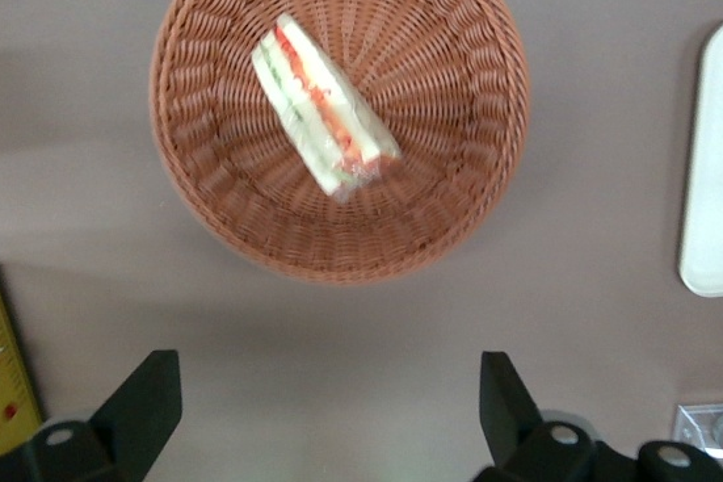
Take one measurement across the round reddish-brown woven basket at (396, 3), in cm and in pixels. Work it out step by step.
True span ≈ 28.7 cm
Edge pixels: (168, 11), (510, 174)
Span in pixels = √((510 − 168)² + (174 − 11)²) = 379 px
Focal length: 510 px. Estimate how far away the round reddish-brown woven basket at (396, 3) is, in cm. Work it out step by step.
Distance = focal length × true span ÷ span in pixels = 510 × 28.7 ÷ 379 = 38.6 cm
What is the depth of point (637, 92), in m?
0.448
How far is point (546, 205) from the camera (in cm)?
48.2
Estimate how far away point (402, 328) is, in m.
0.524
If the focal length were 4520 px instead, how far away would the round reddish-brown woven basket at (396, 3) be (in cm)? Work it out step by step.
Distance = focal length × true span ÷ span in pixels = 4520 × 28.7 ÷ 379 = 342.3 cm
